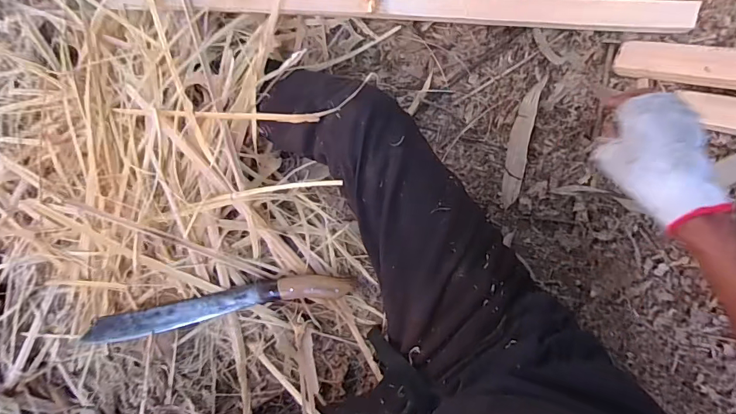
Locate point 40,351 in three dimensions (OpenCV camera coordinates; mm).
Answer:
(-596, 262, 786)

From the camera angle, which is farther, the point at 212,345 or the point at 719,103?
the point at 212,345

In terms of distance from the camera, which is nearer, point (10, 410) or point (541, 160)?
point (541, 160)

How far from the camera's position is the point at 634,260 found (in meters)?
0.559

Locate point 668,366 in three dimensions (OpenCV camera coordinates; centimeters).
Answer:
(38.9, 20.6, 53.8)

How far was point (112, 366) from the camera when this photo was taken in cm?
73.5

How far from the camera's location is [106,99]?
28.37 inches

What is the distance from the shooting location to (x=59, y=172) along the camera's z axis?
0.764 m

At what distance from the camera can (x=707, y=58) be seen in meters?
0.512

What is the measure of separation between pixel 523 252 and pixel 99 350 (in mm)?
712

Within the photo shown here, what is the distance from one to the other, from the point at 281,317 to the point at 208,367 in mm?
150

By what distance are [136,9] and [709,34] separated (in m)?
0.853

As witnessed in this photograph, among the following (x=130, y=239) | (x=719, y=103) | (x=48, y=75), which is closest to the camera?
(x=719, y=103)

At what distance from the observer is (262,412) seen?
70.1cm

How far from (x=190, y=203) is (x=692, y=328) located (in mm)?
714

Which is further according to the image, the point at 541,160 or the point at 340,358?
the point at 340,358

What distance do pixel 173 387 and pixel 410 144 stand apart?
1.882 feet

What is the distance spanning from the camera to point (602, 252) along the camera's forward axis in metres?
0.569

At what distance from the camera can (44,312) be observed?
2.557 ft

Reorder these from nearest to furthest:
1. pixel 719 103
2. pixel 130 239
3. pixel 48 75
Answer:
pixel 719 103, pixel 130 239, pixel 48 75

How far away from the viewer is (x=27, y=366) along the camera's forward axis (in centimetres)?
79.3

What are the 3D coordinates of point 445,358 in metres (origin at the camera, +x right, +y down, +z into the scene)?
(0.090, 0.175, 0.489)

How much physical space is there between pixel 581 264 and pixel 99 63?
829 millimetres
